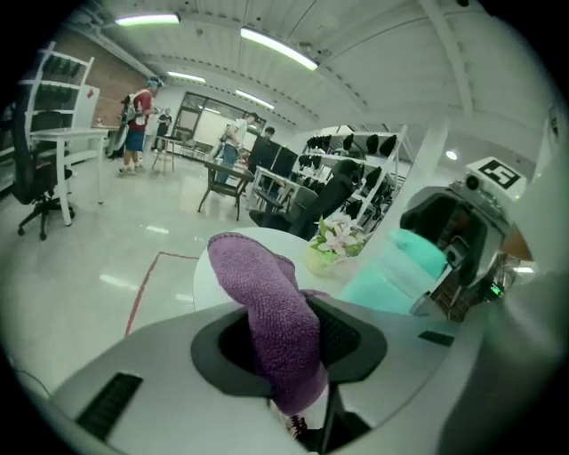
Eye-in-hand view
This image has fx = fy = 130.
From the viewpoint of this photo, the spot at 313,220 is 0.99 m away.
From the viewpoint of this photo, the spot at 175,237 is 1.03 m away.
From the viewpoint of this photo, the spot at 400,191 is 1.31 m away.
From the viewpoint of this photo, the spot at 398,143 is 1.02 m away.
From the viewpoint of this photo, the spot at 268,180 is 2.48 m away.
From the viewpoint of this photo, the spot at 359,163 is 1.41 m away.
The spot at 210,235 is at a depth of 1.31 m.
